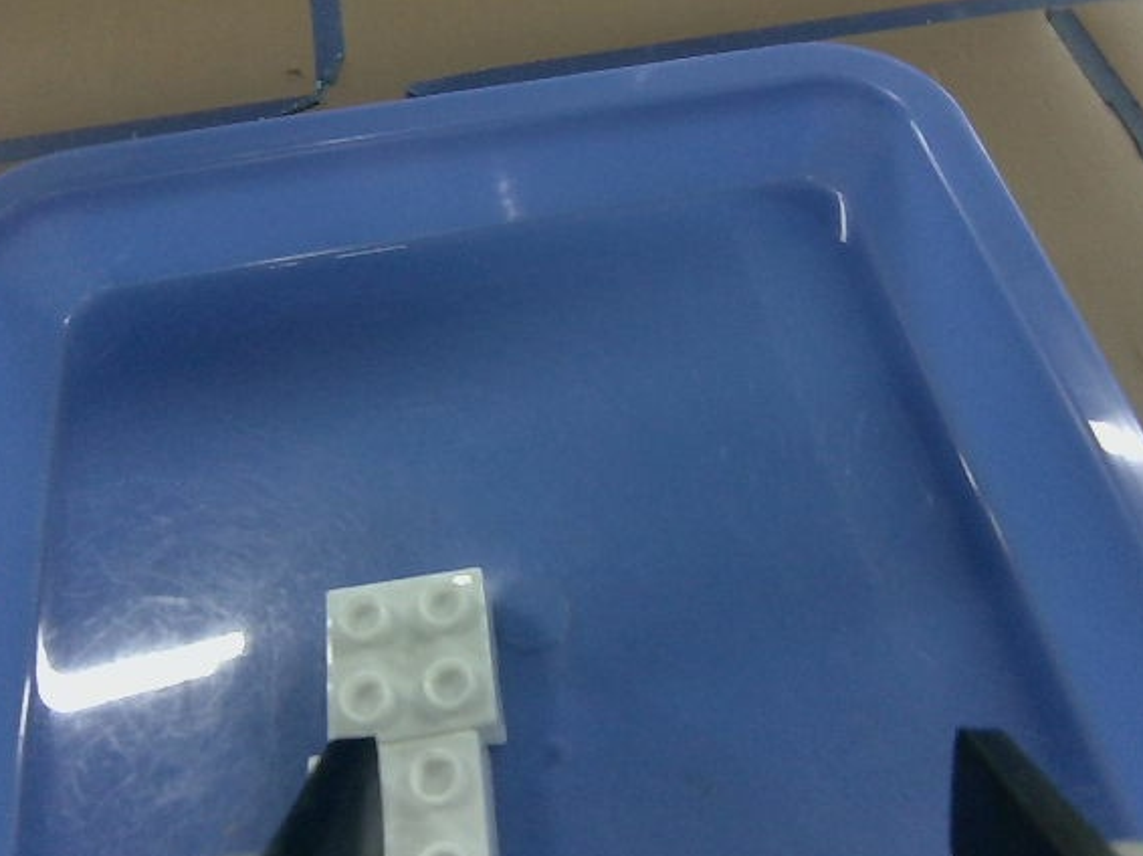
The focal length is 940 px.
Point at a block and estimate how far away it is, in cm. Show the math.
Location: (410, 640)
Opposite edges: (328, 655), (495, 655)
Size in the image = 495 − 328 = 167 px
Physical size ≈ 3.3 cm
Depth = focal length × physical size ÷ size in the image = 940 × 3.3 ÷ 167 = 18.6 cm
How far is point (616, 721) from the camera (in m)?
0.20
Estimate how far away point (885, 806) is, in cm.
19.0
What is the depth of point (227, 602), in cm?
21.3
